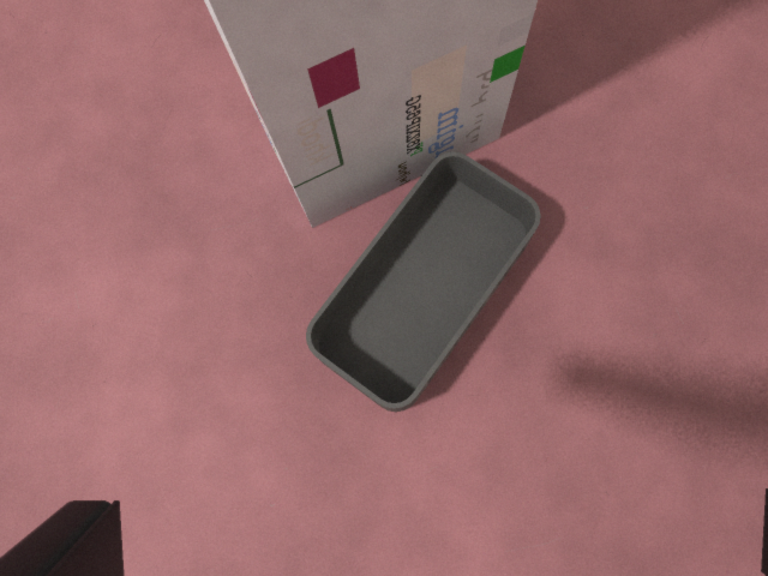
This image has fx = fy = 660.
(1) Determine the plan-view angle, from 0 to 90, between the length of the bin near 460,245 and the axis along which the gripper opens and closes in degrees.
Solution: 53 degrees
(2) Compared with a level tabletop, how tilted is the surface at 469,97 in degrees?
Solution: 90 degrees
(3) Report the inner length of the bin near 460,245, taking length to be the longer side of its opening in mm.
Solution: 104 mm
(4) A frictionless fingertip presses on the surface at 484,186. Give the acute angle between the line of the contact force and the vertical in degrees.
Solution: 90 degrees
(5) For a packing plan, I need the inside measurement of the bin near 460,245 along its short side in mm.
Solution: 49 mm
